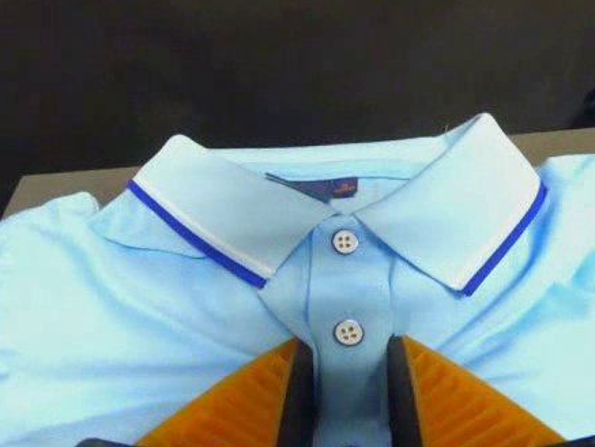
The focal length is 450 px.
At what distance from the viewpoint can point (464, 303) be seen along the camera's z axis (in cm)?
16.4

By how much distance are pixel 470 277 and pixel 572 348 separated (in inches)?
2.12

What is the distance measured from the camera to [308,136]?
0.715m

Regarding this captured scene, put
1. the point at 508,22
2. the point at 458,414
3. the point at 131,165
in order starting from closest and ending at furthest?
the point at 458,414, the point at 508,22, the point at 131,165

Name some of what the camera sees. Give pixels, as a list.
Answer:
- top button (346, 241)

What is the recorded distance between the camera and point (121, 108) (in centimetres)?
62.2

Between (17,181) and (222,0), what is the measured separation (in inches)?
20.69

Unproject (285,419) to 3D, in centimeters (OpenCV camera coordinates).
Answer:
(-0.5, 5.7, 10.3)

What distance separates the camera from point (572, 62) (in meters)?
0.622

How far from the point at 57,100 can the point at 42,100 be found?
2.7cm

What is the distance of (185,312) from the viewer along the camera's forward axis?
0.595 ft

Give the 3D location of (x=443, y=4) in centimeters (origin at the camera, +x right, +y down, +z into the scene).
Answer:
(20.1, -35.2, 53.6)

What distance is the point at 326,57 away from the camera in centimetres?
59.8

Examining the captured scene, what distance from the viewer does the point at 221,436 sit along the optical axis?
9.5 cm

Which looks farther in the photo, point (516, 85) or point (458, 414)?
point (516, 85)

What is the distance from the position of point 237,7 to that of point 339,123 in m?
0.273

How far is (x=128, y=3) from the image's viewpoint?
490 mm

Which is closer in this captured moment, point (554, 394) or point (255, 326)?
point (554, 394)
